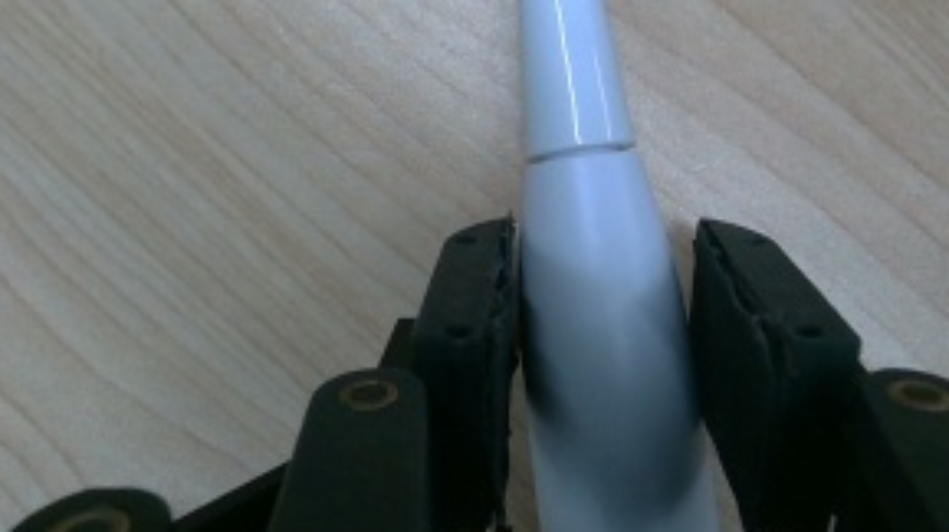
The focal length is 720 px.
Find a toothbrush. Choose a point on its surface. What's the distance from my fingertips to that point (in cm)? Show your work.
Where the fingertips would meet: pixel (600, 274), depth ≈ 11.2 cm
Toothbrush: pixel (625, 490), depth ≈ 8.1 cm
Forward = object depth - fingertip depth = 8.1 - 11.2 = -3.1 cm
Right of the fingertips ≈ 0.0 cm
Down from the fingertips ≈ 2.3 cm
Total distance = √(forward² + right² + down²) = √((-3.1)² + 0.0² + 2.3²) = 3.9 cm
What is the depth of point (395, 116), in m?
0.112
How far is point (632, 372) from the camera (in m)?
0.082
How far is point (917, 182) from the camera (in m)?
0.112
